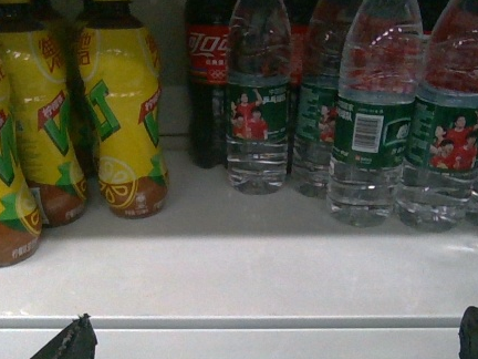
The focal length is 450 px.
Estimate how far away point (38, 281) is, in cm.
34.6
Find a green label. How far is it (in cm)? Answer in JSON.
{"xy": [371, 132], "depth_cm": 36.9}
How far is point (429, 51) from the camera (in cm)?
34.6
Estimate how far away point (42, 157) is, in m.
0.38
